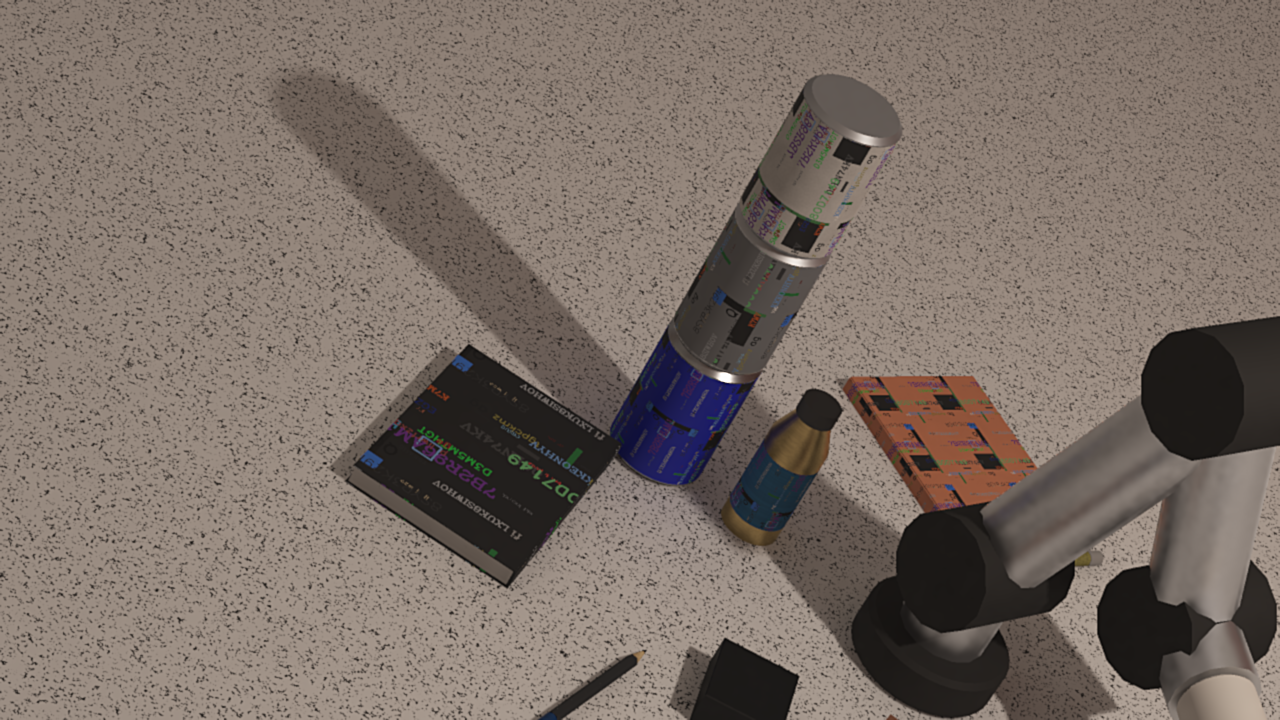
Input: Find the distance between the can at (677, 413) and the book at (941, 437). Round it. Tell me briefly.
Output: Roughly 1 ft.
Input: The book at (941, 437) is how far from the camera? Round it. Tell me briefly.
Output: Roughly 9 ft.
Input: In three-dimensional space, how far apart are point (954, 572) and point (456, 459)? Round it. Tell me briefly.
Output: Straight line: 1 ft.
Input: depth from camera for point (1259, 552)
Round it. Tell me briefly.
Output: Roughly 10 ft from the viewpoint.
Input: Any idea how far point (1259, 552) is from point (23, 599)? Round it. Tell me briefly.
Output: Approximately 4 ft.
